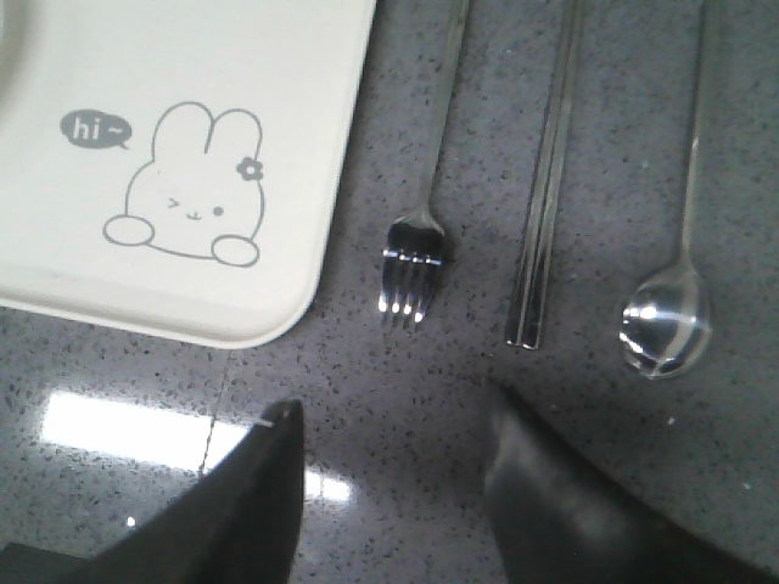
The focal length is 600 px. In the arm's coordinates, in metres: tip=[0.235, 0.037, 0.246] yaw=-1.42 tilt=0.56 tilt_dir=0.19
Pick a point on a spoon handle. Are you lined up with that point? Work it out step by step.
Spoon handle: pixel (701, 112)
Spot straight below the gripper: (408, 419)
Gap right in the picture ≈ 0.136 m
Gap up in the picture ≈ 0.133 m
Picture right, in the arm's axes = (cos(yaw), sin(yaw)) = (cos(-1.42), sin(-1.42)) = (0.150, -0.989)
Picture up, in the arm's axes = (-sin(yaw), cos(yaw)) = (0.989, 0.150)
Move = gap right × picture right + gap up × picture up = 0.136 × (0.150, -0.989) + 0.133 × (0.989, 0.150) = (0.152, -0.115) m
Goal = tip + move = (0.235, 0.037) + (0.152, -0.115) = (0.387, -0.078) m
Distance to move = √(0.152² + (-0.115)²) = 0.191 m
Lined up (within 0.02 m)? 0.191 ≥ 0.02, so no
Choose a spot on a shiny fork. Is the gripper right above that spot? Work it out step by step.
Shiny fork: pixel (412, 262)
Spot straight below the gripper: (408, 419)
Gap right in the picture ≈ 0.004 m
Gap up in the picture ≈ 0.065 m
Picture right, in the arm's axes = (cos(yaw), sin(yaw)) = (cos(-1.42), sin(-1.42)) = (0.150, -0.989)
Picture up, in the arm's axes = (-sin(yaw), cos(yaw)) = (0.989, 0.150)
Move = gap right × picture right + gap up × picture up = 0.004 × (0.150, -0.989) + 0.065 × (0.989, 0.150) = (0.065, 0.006) m
Goal = tip + move = (0.235, 0.037) + (0.065, 0.006) = (0.300, 0.043) m
Distance to move = √(0.065² + 0.006²) = 0.065 m
Lined up (within 0.02 m)? 0.065 ≥ 0.02, so no
